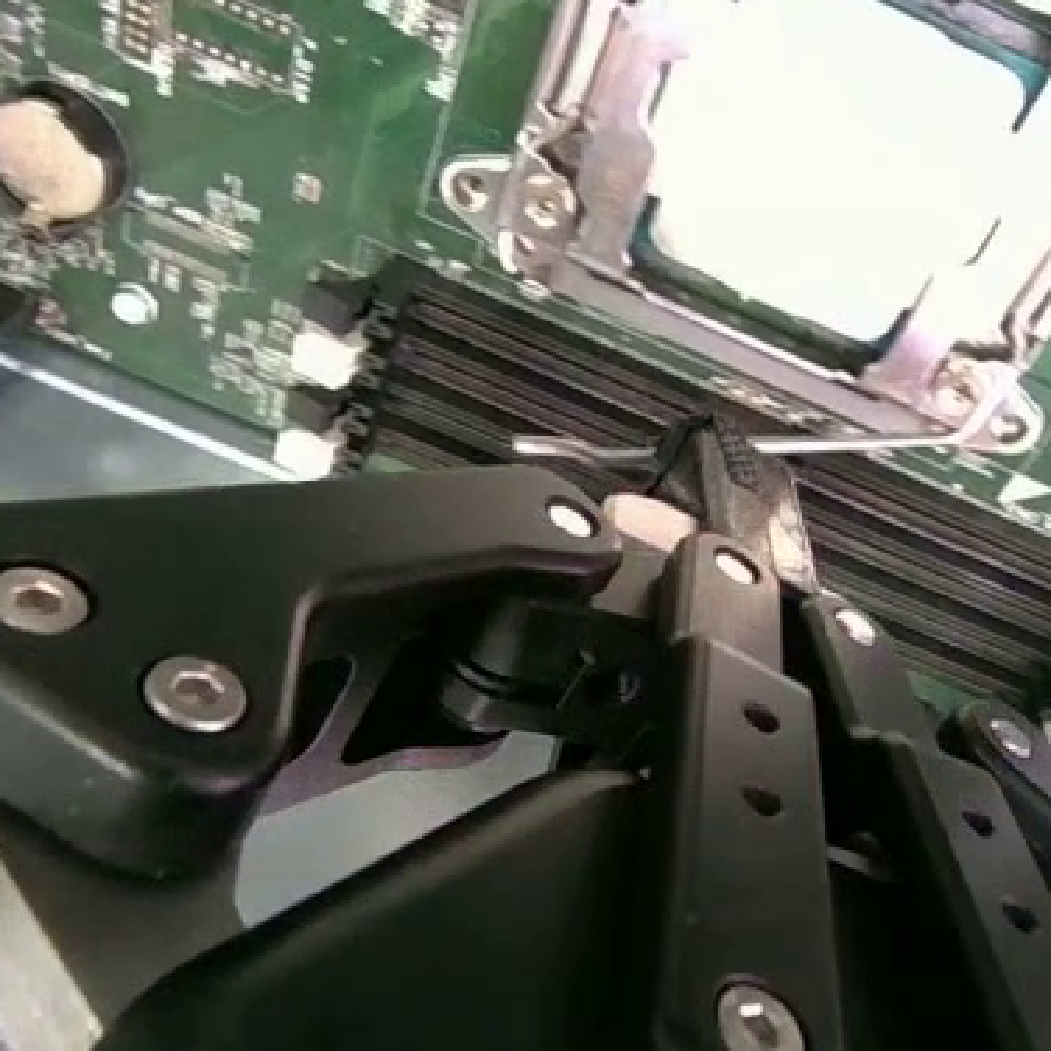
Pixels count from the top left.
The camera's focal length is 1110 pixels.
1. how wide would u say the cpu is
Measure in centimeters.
~5 cm
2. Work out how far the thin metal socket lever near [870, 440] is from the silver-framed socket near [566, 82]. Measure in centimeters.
~7 cm
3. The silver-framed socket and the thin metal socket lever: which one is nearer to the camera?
the silver-framed socket
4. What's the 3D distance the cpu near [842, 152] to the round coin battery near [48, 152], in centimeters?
~13 cm
